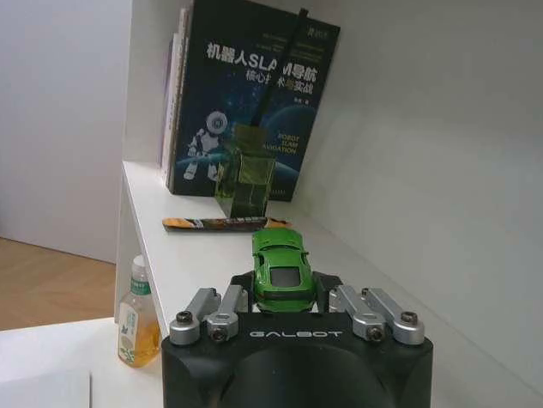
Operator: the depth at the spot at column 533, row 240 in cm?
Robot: 24.4
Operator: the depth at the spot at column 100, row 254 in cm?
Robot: 214.0
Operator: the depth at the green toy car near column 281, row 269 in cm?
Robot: 20.1
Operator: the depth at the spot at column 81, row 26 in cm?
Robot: 168.0
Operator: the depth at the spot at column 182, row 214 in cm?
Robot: 41.4
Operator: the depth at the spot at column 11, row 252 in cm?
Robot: 201.1
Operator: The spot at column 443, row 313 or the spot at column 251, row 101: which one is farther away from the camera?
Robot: spot at column 251, row 101
